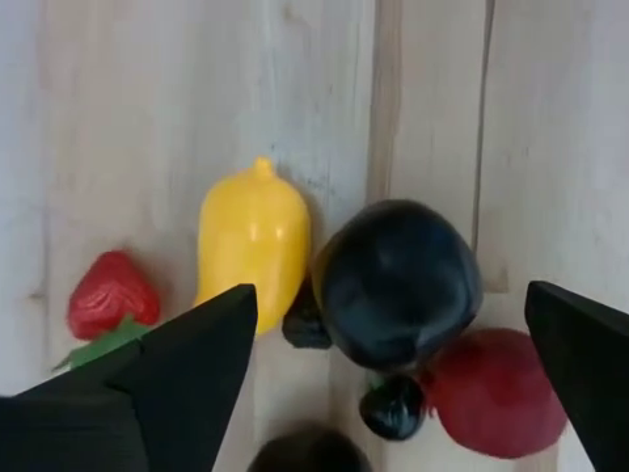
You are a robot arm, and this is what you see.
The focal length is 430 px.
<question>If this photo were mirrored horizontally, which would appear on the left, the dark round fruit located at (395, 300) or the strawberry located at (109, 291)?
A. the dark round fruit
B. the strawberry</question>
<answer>A</answer>
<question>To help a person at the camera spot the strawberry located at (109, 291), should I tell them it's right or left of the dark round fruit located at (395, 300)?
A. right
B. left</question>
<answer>B</answer>
